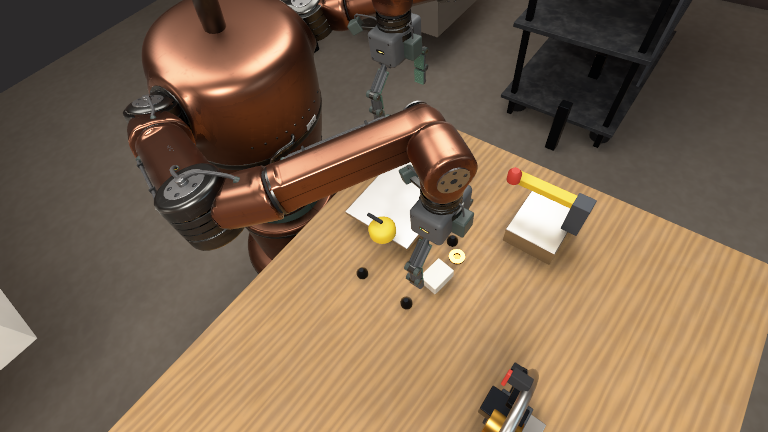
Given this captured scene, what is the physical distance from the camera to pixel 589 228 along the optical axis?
0.888 meters

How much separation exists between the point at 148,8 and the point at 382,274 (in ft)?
11.948

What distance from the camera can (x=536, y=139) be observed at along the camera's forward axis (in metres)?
2.092

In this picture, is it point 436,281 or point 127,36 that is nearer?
point 436,281

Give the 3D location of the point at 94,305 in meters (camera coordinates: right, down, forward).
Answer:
(-1.330, 0.411, 1.822)

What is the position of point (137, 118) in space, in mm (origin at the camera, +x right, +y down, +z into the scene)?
(-478, -189, 770)

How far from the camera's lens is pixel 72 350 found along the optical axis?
171.2cm

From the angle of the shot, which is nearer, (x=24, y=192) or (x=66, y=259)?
(x=66, y=259)

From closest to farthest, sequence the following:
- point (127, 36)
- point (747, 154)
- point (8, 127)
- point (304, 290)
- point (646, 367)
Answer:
point (646, 367) → point (304, 290) → point (747, 154) → point (8, 127) → point (127, 36)

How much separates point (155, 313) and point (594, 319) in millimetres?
1755

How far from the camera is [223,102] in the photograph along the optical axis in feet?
2.755

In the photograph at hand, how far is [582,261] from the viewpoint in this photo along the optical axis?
84.7 cm

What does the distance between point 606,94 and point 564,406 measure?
182.3cm

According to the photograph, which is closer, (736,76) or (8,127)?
(736,76)

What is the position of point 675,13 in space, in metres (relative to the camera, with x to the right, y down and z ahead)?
(1.033, -0.718, 1.406)

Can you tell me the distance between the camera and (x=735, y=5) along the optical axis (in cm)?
253.2

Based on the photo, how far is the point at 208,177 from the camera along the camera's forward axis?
0.556 m

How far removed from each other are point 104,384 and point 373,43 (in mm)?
1747

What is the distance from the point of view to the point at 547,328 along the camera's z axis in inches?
30.64

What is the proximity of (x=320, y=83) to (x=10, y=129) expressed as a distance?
2.070 m

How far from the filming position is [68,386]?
1.627 m

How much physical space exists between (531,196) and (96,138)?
2678mm

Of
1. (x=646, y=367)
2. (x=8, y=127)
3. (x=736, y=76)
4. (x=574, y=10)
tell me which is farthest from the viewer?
(x=8, y=127)
